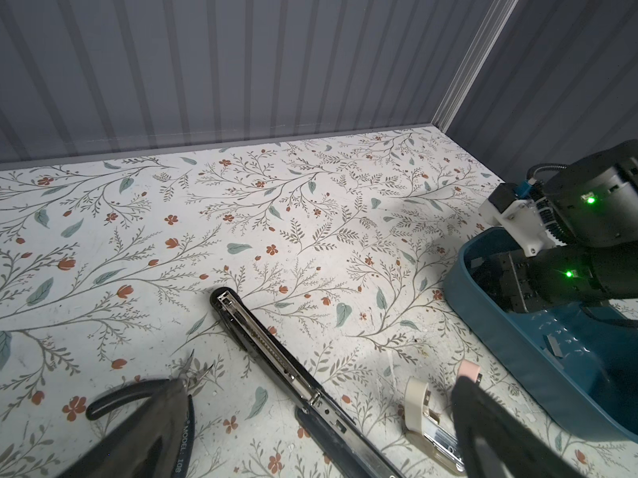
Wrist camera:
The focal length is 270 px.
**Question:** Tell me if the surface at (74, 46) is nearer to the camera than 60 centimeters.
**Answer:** yes

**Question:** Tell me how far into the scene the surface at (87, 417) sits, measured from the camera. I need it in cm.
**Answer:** approximately 21.7 centimeters

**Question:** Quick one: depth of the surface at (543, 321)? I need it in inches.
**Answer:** approximately 15.4 inches

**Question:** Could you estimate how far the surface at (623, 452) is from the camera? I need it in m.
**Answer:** approximately 0.302 meters

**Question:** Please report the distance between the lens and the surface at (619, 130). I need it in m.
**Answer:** approximately 0.522 meters

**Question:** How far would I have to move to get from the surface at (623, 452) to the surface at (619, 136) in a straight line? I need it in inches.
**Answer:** approximately 20.8 inches

